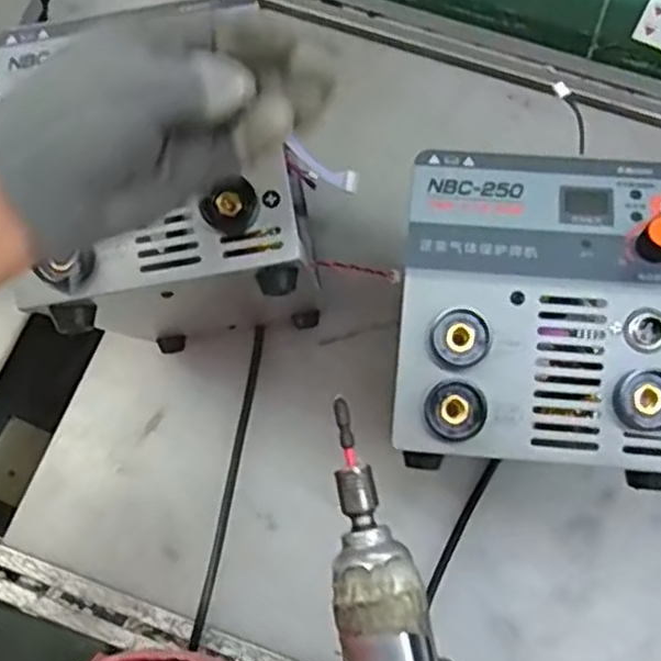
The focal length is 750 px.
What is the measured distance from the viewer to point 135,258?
1.322ft

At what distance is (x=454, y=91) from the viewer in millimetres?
774

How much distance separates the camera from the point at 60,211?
0.282 m

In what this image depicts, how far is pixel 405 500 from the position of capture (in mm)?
631

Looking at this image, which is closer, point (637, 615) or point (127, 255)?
point (127, 255)

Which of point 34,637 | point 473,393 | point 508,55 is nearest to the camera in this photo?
point 473,393

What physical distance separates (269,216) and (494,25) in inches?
20.06

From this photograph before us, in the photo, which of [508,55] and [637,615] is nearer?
[637,615]

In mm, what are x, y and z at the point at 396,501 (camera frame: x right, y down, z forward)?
(57, 146, 631)

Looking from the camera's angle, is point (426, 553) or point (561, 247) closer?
point (561, 247)

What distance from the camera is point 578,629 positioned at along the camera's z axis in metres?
0.597

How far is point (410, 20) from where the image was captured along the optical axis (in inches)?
31.57

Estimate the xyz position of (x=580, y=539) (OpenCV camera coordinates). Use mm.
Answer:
(210, 176, 617)

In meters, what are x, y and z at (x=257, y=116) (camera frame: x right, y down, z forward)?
(-0.030, -0.088, 0.310)

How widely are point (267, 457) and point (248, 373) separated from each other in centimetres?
7.6

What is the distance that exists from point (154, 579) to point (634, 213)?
46.0cm

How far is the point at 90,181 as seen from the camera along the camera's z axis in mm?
281

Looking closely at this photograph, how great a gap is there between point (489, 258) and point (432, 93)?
437 millimetres

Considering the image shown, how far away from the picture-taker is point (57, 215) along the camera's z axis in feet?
0.927

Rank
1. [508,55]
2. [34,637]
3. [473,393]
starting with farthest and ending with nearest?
[508,55]
[34,637]
[473,393]

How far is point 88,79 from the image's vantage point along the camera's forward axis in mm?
269

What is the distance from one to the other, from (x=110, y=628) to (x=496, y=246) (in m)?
0.442

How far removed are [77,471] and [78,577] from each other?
0.087 m
